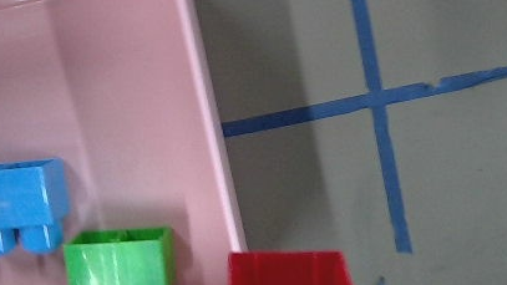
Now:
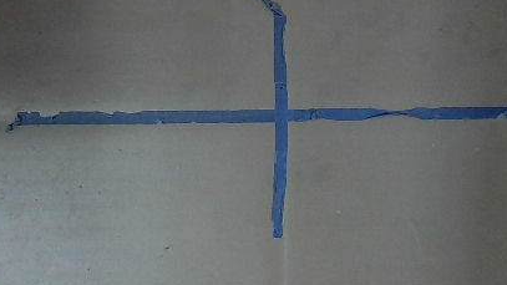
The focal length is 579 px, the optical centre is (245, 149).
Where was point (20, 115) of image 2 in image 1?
out of view
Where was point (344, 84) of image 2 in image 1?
out of view
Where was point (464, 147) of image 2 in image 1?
out of view
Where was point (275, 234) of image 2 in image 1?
out of view
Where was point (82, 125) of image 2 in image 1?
out of view
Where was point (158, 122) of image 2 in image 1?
out of view
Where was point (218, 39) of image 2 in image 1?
out of view
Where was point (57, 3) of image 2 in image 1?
out of view
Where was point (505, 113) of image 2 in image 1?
out of view
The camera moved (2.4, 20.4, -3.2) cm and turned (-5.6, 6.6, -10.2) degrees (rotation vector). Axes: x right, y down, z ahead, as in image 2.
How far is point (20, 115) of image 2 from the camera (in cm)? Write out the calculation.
In image 1: out of view, so can't triangulate
Estimated depth: about 45.7 cm
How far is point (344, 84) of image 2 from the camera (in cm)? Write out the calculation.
In image 1: out of view, so can't triangulate
Estimated depth: about 45.6 cm
